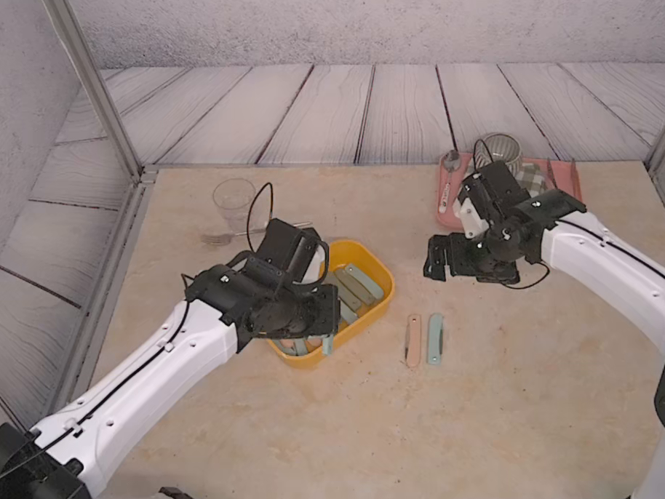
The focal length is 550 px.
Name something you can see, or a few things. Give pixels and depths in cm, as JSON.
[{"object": "pink folding fruit knife", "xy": [412, 345], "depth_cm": 95.1}, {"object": "pink handled spoon", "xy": [451, 158], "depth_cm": 123.1}]
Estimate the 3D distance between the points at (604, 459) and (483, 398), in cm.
19.6
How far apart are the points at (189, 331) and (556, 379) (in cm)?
65.1
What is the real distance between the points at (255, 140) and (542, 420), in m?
0.799
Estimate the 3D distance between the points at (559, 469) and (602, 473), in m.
0.062
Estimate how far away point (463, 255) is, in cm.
79.4
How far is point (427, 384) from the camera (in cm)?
91.2
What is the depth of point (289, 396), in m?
0.903
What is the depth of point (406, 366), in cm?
92.9
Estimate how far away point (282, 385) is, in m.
0.910
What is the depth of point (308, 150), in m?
1.239
